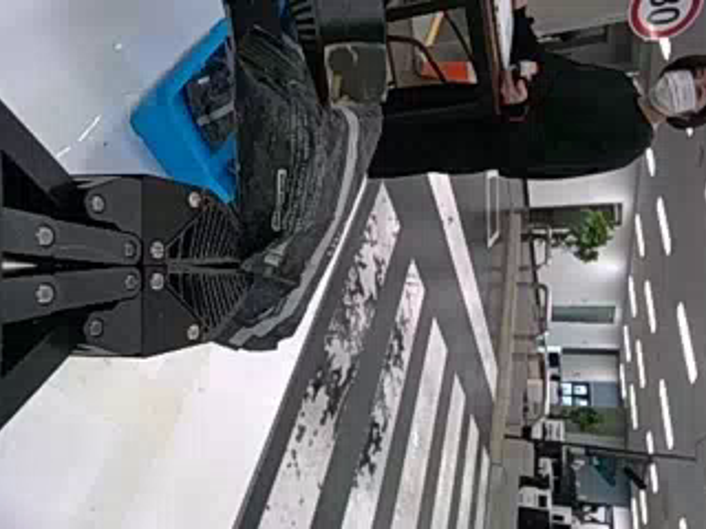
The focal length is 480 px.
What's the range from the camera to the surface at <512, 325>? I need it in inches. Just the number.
302.6
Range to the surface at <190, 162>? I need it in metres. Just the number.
0.465
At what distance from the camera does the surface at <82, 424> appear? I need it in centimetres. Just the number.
41.5
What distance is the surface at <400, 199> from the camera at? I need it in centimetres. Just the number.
331.6
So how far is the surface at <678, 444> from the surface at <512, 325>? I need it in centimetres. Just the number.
289.9
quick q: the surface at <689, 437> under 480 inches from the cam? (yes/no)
yes
